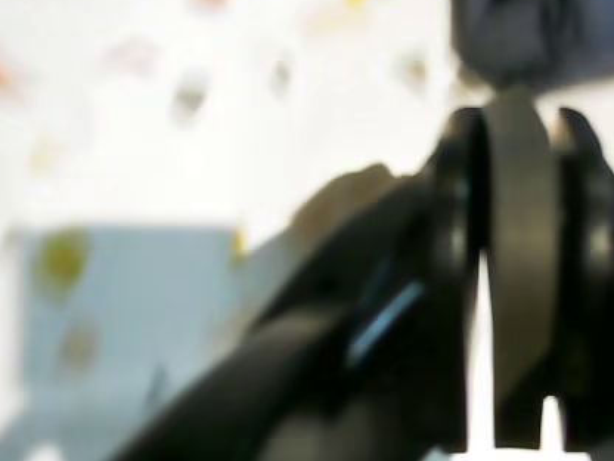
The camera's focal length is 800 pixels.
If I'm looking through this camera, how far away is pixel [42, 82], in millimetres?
That's 186mm.
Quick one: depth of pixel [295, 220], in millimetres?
177mm from the camera.
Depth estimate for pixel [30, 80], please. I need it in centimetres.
18.6cm, roughly.
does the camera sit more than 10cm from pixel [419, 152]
yes
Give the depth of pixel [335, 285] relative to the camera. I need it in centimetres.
Estimated at 9.1cm.
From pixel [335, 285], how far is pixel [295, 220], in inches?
My estimate is 3.4in.
